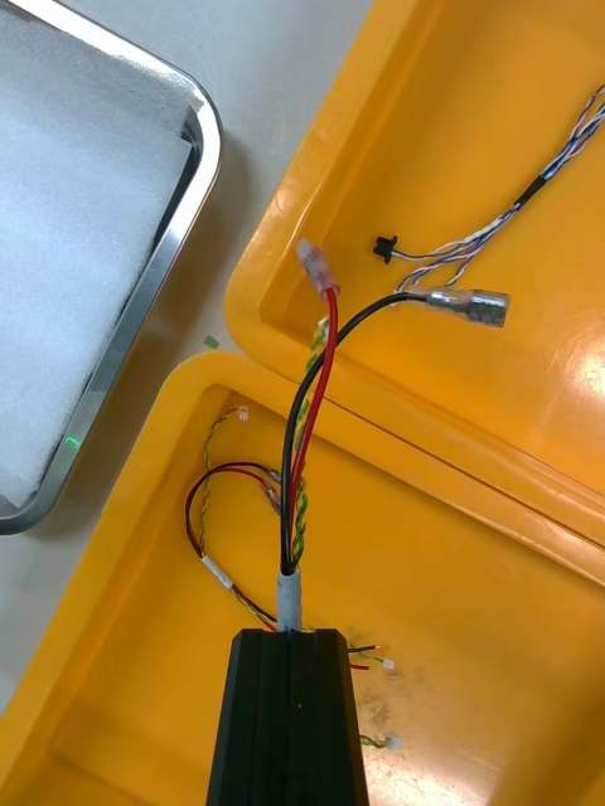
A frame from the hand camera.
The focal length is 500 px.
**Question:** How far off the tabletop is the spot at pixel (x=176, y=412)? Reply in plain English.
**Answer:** Its height is 67 millimeters.

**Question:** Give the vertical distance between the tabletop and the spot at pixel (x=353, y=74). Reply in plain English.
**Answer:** It's 67 millimeters up.

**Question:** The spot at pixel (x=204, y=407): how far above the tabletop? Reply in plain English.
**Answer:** Its height is 61 millimeters.

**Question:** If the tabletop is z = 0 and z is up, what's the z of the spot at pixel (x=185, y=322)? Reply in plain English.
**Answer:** It's 0 millimeters up.

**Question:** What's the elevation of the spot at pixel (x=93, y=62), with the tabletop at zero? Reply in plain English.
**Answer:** Its height is 31 millimeters.

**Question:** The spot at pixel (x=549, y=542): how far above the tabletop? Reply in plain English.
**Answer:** It's 64 millimeters up.

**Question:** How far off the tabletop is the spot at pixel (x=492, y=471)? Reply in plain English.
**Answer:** It's 64 millimeters up.

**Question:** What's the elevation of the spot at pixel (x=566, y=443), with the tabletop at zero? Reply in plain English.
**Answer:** It's 0 millimeters up.

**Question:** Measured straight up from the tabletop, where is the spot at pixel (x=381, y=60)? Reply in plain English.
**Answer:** It's 67 millimeters up.

